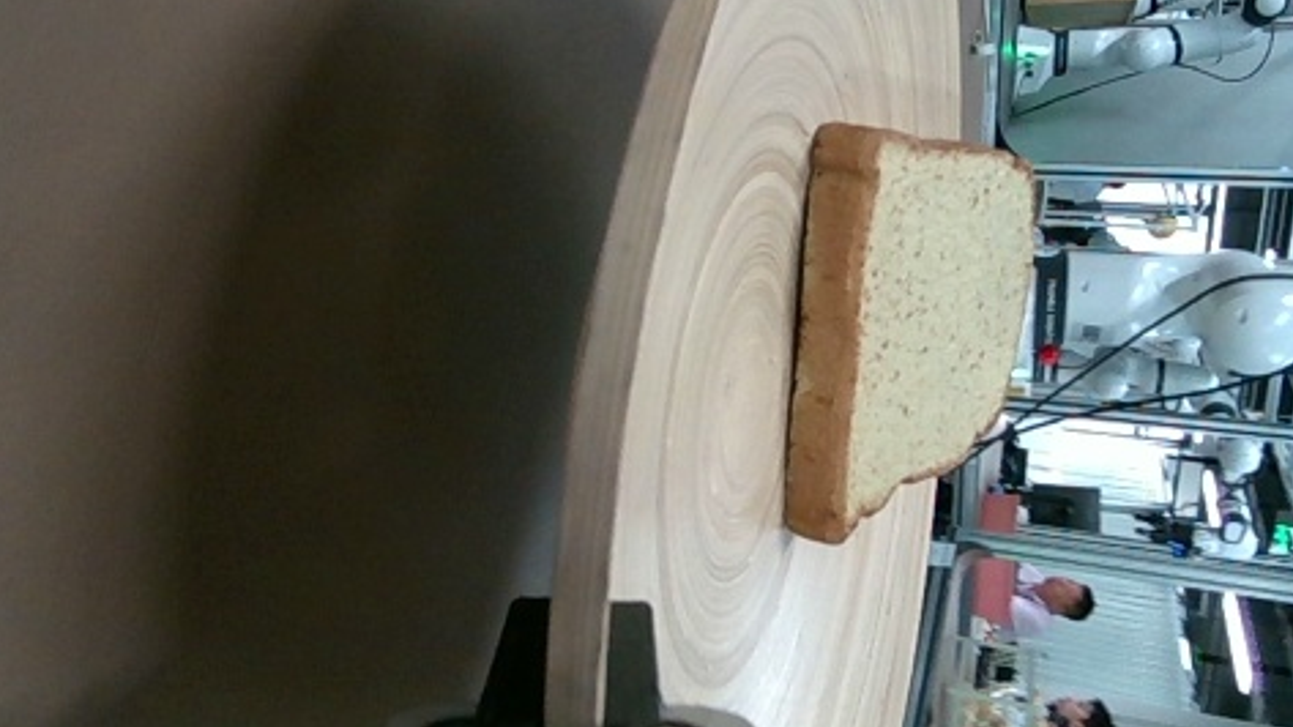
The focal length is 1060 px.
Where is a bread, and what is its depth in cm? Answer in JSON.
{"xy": [917, 222], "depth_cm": 23.6}
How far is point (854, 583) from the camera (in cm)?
28.9
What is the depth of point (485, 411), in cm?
24.6
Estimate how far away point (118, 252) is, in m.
0.14
